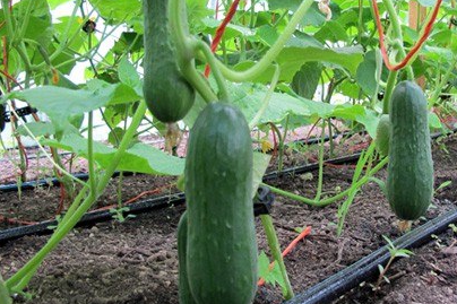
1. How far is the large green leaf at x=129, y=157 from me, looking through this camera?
54.8 cm
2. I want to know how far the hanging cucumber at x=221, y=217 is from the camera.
37.1 cm
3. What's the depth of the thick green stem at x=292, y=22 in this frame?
41.9 cm
